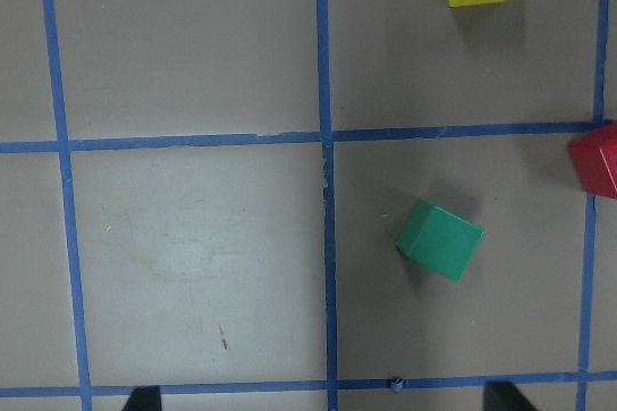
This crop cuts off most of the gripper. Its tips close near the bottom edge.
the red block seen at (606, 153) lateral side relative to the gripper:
right
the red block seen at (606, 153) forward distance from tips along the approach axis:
27.5 centimetres
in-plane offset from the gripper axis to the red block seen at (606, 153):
right: 25.0 centimetres, up: 7.0 centimetres
